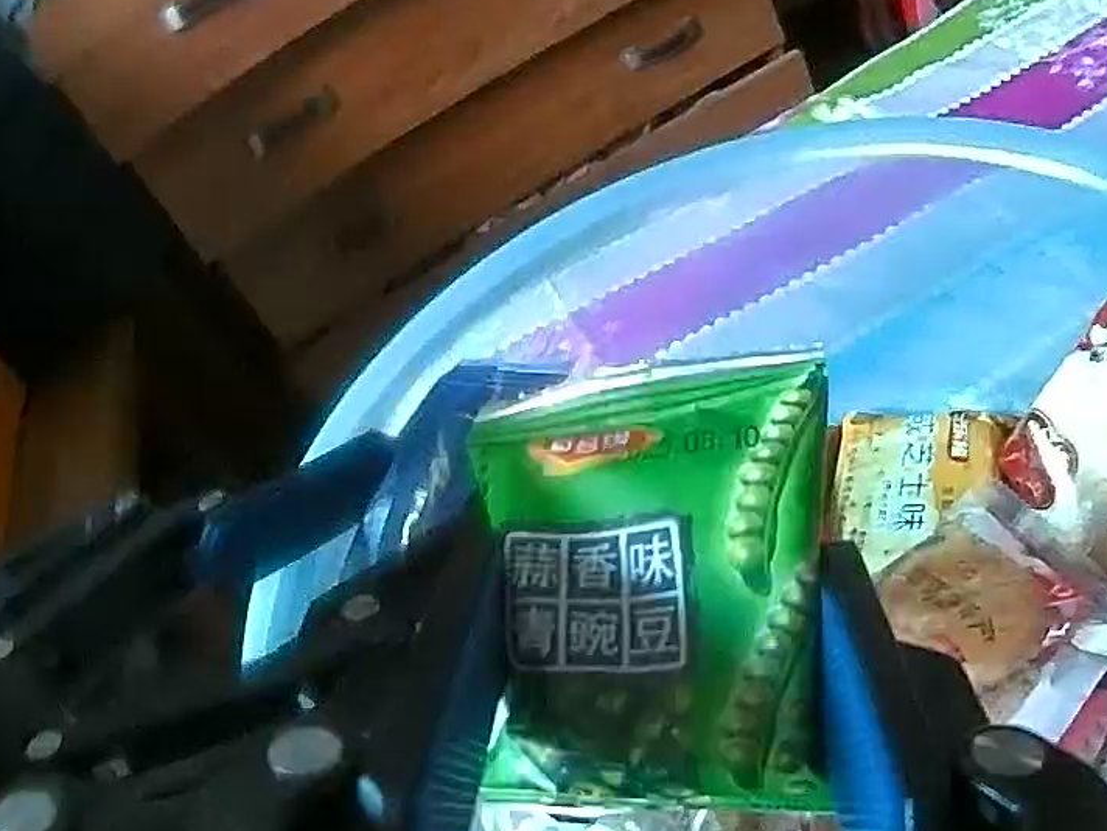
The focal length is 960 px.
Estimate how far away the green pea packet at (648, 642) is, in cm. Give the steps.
Actual span ≈ 5.6 cm
Edge pixels: (646, 367), (650, 805)
Span in pixels = √((650 - 646)² + (805 - 367)²) = 438 px
Distance from the camera = focal length × actual span / span in pixels = 960 × 5.6 / 438 = 12.3 cm
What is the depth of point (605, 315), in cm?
52.6
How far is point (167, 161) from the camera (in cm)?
92.0
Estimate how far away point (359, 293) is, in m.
1.175
